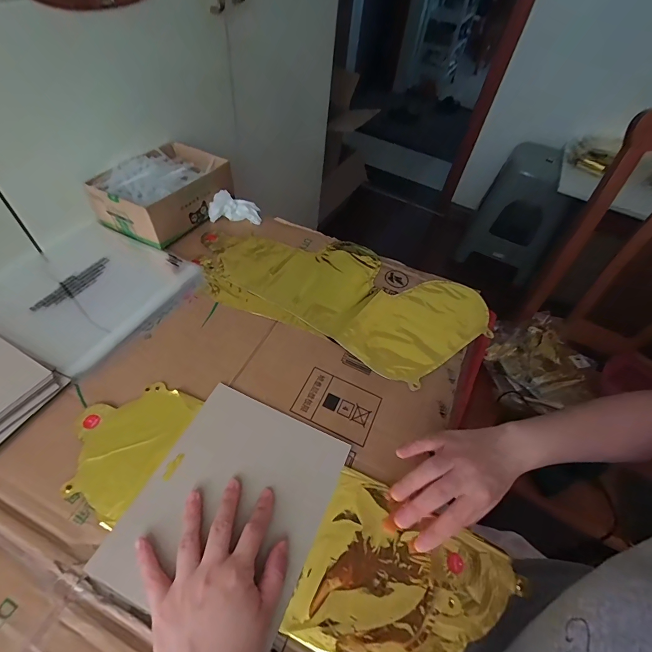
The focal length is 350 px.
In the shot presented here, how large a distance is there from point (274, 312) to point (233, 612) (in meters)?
0.318

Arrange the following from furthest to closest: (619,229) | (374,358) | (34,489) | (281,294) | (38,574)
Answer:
(619,229) → (281,294) → (374,358) → (34,489) → (38,574)

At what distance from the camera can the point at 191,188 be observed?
1.750ft

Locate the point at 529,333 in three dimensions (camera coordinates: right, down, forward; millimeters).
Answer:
(542, 20, 919)

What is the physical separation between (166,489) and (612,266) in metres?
1.038

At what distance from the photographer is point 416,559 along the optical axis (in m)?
0.313

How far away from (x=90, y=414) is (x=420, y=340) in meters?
0.406

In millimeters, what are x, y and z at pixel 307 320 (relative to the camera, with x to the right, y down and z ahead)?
(-26, -8, 471)

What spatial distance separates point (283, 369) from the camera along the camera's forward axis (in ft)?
1.385

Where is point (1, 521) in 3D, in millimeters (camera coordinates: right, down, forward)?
(-284, 171, 303)

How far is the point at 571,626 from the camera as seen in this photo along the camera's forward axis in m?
0.249

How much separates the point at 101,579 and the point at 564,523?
2.656 ft

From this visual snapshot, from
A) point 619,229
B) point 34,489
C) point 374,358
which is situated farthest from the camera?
point 619,229

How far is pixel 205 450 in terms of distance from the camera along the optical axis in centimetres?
35.1

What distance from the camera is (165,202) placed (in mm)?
499

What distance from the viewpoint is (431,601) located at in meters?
0.298

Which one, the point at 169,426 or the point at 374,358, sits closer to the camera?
the point at 169,426

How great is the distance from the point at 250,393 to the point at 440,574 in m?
0.254

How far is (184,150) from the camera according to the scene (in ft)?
2.024

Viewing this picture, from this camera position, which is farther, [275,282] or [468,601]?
[275,282]

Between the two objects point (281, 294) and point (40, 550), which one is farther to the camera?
point (281, 294)

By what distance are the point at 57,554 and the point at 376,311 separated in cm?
42.2

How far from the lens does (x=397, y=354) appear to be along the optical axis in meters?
0.462
